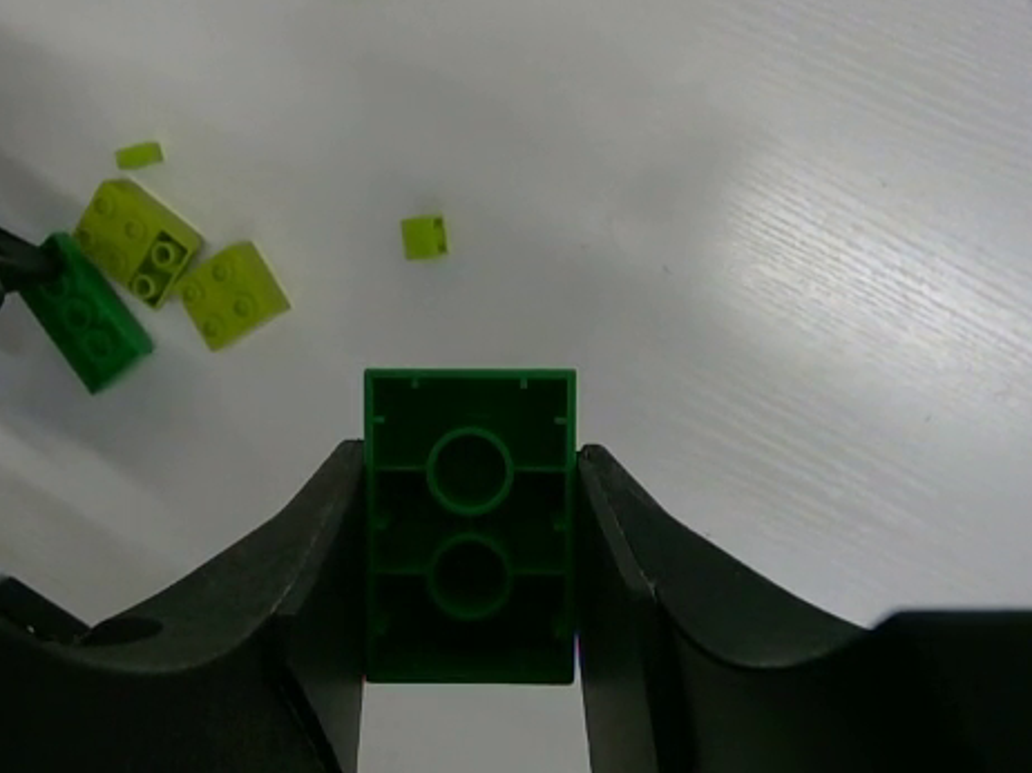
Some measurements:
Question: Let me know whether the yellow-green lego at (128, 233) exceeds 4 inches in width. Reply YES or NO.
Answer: NO

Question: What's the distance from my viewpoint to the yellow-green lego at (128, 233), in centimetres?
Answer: Depth: 34.7 centimetres.

